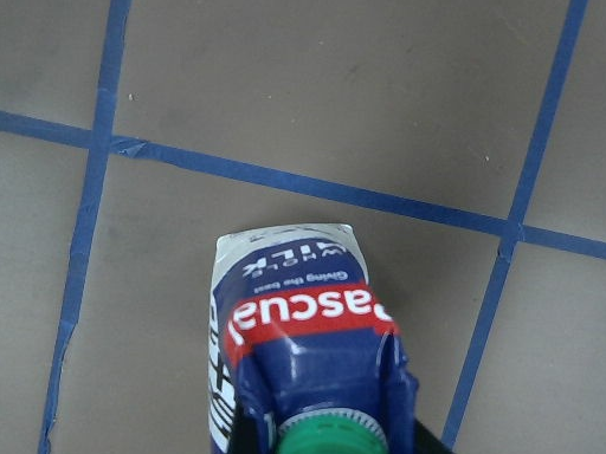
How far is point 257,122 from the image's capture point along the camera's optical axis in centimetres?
29.5

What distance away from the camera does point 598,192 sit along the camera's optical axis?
0.33m

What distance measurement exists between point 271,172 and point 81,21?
0.400ft

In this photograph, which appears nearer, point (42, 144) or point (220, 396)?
point (220, 396)

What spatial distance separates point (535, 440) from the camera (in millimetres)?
359

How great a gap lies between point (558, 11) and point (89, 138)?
26.1 cm

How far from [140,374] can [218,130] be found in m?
0.15

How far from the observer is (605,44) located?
0.31 metres

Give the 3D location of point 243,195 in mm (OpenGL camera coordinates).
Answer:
(-33, 17, -301)

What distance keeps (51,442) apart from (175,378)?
0.08 meters

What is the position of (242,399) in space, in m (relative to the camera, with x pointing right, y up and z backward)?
(-0.015, -0.043, -0.136)

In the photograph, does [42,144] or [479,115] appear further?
[479,115]

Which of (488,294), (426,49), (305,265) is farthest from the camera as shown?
(488,294)

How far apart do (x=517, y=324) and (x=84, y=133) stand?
0.27 metres

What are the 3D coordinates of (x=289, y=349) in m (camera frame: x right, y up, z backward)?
(-0.003, -0.031, -0.139)

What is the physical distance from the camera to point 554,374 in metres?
0.35

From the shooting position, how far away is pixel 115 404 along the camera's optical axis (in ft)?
1.03

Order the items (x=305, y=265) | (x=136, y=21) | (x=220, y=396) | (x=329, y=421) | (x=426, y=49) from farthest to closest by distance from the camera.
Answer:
(x=426, y=49) > (x=136, y=21) > (x=220, y=396) > (x=305, y=265) > (x=329, y=421)

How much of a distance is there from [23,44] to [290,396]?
0.23 metres

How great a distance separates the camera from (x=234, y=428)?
13.7 cm

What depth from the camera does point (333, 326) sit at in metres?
0.14

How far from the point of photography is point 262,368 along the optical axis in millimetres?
141

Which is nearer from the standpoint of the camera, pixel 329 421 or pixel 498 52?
pixel 329 421
